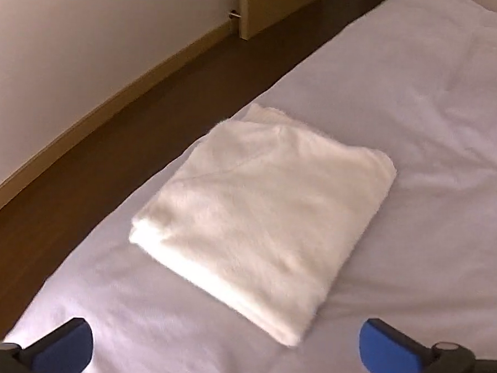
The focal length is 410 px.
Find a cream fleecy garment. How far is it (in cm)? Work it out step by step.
Location: (265, 211)
Endpoints: (190, 153), (348, 259)
Size in the image = sqrt((348 - 190)^2 + (259 - 153)^2) = 190 px
Real size ≈ 22.9 cm
Depth = focal length * real size / size in the image = 410 * 22.9 / 190 = 49.4 cm
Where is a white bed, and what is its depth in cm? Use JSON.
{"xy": [486, 156], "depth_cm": 58.1}
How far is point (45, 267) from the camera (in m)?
1.181
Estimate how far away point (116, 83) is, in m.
1.498
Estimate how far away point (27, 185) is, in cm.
135.7
